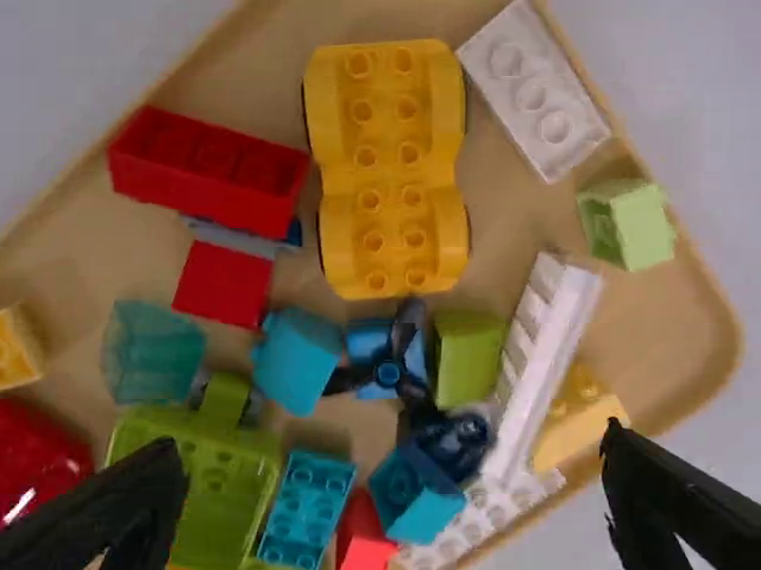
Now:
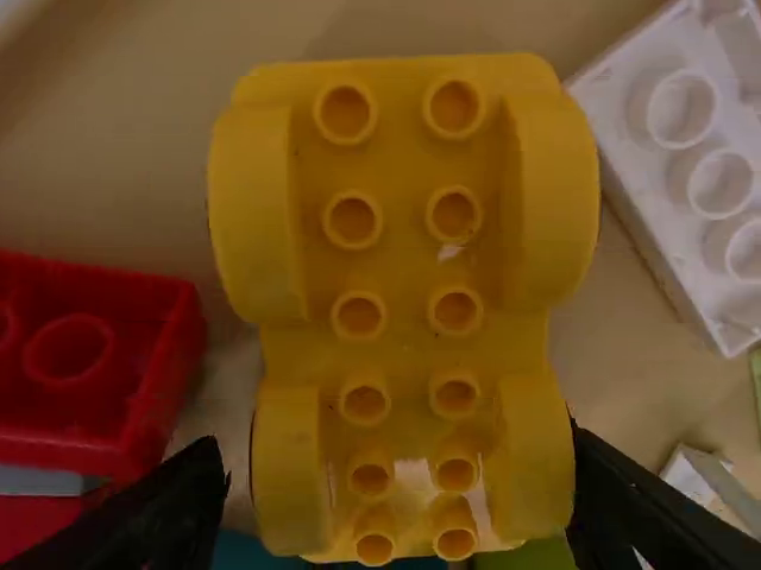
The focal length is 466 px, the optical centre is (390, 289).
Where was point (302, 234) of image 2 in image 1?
[342, 116]
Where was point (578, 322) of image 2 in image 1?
[478, 176]
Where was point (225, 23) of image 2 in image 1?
[299, 28]
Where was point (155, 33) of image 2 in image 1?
[266, 34]
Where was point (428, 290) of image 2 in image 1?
[396, 141]
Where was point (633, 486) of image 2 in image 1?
on the gripper
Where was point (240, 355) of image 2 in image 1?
[304, 198]
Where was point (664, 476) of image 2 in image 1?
[530, 261]
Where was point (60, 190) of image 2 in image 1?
[217, 112]
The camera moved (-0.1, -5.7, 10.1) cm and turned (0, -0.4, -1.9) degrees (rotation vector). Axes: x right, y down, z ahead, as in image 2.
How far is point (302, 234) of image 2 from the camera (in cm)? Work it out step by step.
In image 1: (342, 116)
Lens distortion: small
Without the rotation = (342, 116) rotated by (0, 0.4, 1.9) degrees = (351, 115)
Parallax in y = 115 - 234 = -119 px
Pixels from centre = 115 - 289 = -174 px
Depth = (focal length * move down - pixels from centre * move ahead) / parallax = (466 * (-5.7) - (-174) * 10.1) / (-119) = (-2656.2 - (-1757.4)) / (-119) = -898.8 / (-119) = 7.6 cm
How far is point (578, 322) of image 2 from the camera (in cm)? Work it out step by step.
In image 1: (478, 176)
Lens distortion: small
Without the rotation = (478, 176) rotated by (0, 0.4, 1.9) degrees = (485, 179)
Parallax in y = 179 - 322 = -143 px
Pixels from centre = 179 - 289 = -110 px
Depth = (focal length * move down - pixels from centre * move ahead) / parallax = (466 * (-5.7) - (-110) * 10.1) / (-143) = (-2656.2 - (-1111)) / (-143) = -1545.2 / (-143) = 10.8 cm
